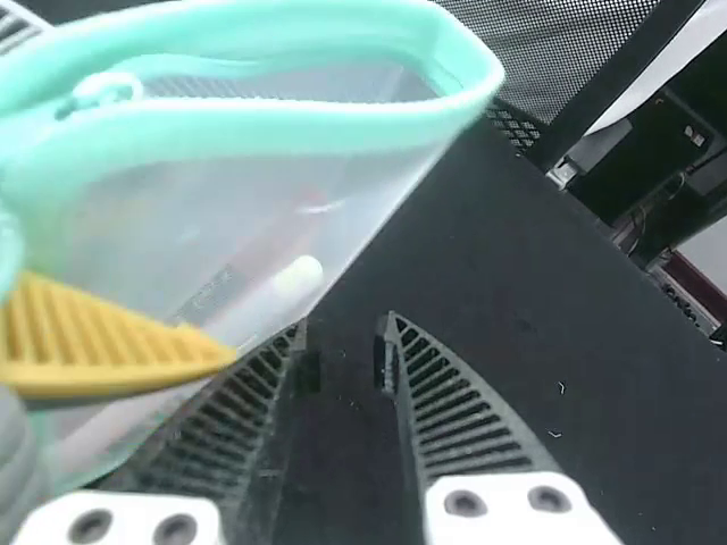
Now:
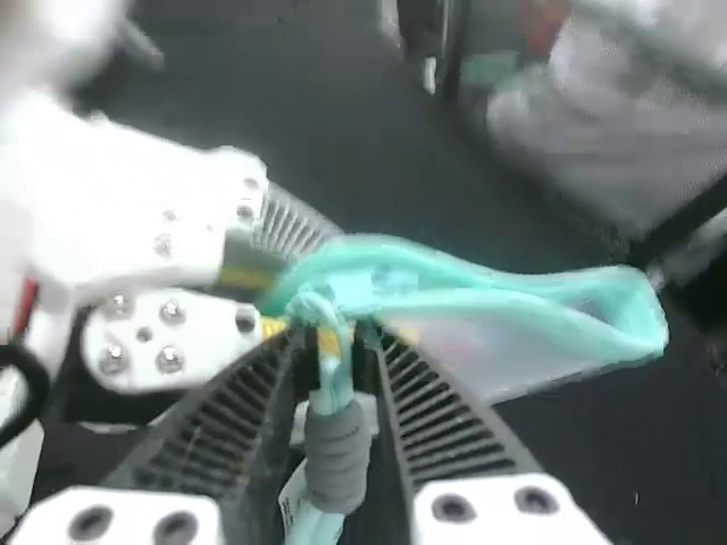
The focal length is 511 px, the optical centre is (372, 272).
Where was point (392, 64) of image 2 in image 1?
out of view
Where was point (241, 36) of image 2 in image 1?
out of view
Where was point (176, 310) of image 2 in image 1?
out of view
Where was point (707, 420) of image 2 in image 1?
[627, 309]
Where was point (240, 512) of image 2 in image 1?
on the gripper
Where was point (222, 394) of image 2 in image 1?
on the gripper
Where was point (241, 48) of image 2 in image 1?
out of view
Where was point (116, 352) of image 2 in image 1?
out of view
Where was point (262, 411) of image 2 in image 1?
on the gripper
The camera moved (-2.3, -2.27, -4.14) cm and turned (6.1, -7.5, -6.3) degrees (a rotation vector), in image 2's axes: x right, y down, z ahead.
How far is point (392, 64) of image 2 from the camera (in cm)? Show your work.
Same point in image 1: out of view, so can't triangulate
Depth by eye: about 53.7 cm
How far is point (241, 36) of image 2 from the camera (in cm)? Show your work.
Same point in image 1: out of view, so can't triangulate
Depth by eye: about 49.7 cm
